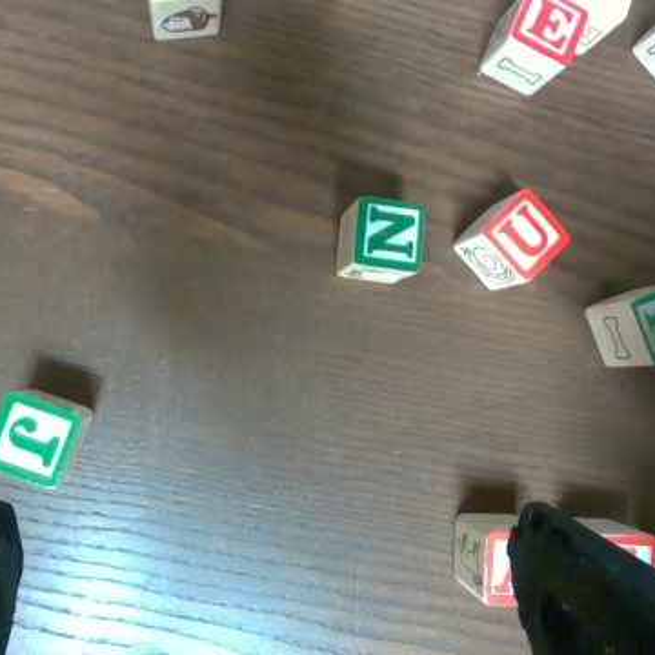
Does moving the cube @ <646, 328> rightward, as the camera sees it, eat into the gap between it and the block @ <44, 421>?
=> No
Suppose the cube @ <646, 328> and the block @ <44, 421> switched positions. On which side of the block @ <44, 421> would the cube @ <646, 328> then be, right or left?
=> Left
